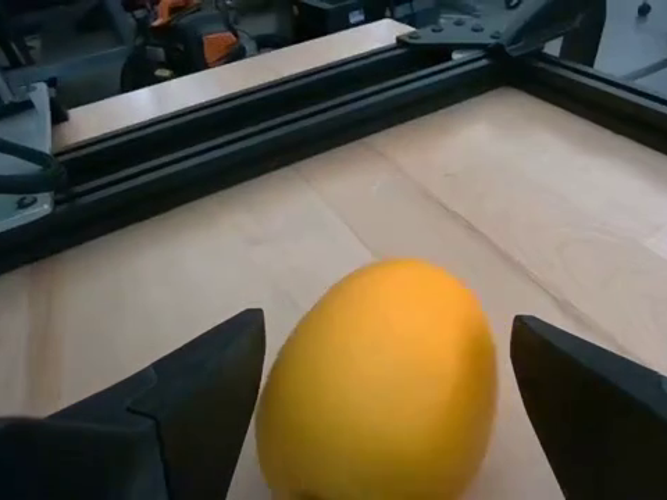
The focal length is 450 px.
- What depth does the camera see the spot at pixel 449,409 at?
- 0.09 m
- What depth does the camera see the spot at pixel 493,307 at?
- 0.17 m
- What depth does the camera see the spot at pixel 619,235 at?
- 0.19 m
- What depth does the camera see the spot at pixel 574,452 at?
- 0.08 m
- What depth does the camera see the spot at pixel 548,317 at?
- 0.16 m
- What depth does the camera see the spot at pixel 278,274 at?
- 0.20 m
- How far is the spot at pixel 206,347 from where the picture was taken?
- 0.08 m
